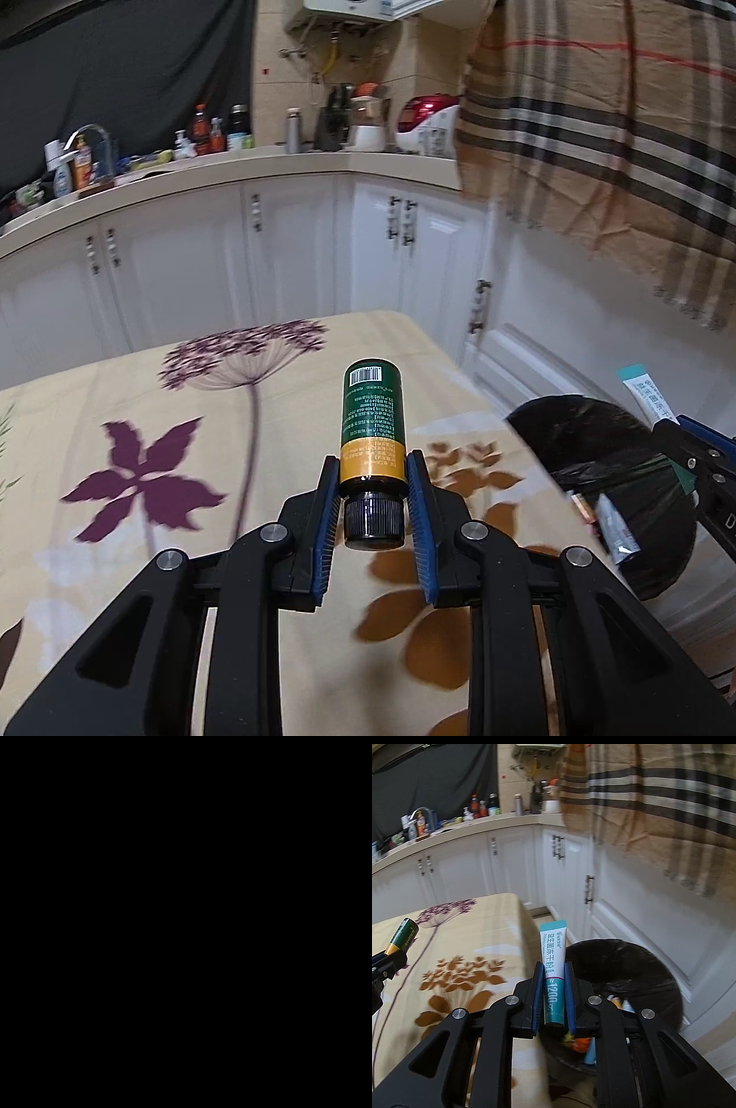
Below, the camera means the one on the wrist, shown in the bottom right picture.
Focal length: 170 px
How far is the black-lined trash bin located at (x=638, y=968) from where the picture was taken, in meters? 0.335 meters
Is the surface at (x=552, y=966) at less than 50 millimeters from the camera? no
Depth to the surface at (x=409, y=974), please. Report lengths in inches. 7.8 inches
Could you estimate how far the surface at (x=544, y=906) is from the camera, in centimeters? 135.1 centimeters
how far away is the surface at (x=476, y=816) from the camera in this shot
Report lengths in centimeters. 121.4 centimeters
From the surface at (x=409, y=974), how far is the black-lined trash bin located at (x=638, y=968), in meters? 0.436 meters
